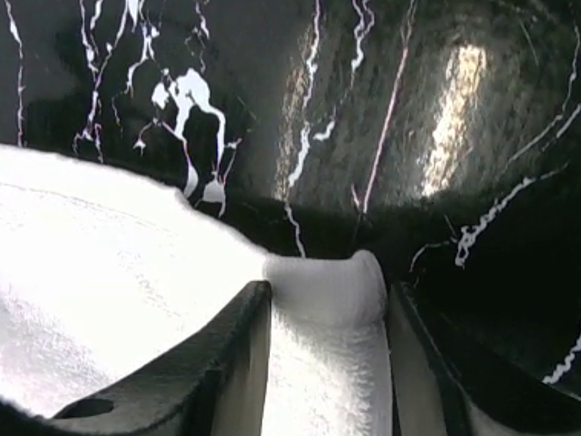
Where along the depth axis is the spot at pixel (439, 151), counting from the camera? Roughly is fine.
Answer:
~13cm
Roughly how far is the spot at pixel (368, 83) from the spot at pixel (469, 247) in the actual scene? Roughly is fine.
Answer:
~4cm
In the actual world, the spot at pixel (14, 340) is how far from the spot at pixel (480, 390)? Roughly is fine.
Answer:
~23cm
